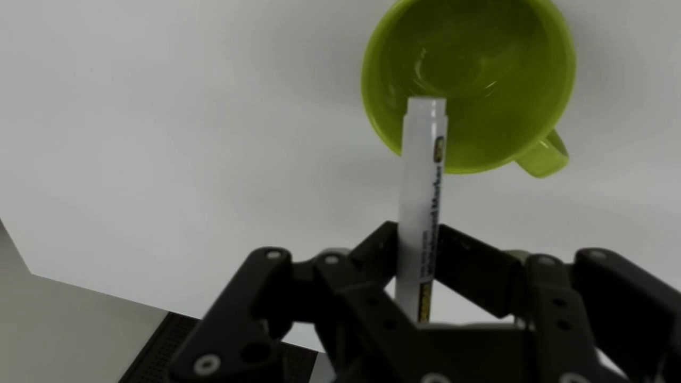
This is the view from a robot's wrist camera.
From where the picture was taken, point 524,106 is about 19 cm away.
In this photo, of point 574,91 and the marker at pixel 420,210, the one closer to the camera is the marker at pixel 420,210.
As the crow flies, the marker at pixel 420,210 to point 574,91 is 17 cm.
Checking point 389,351 against point 566,68, the one with less depth is point 389,351.
The depth at point 315,206 is 34 cm.
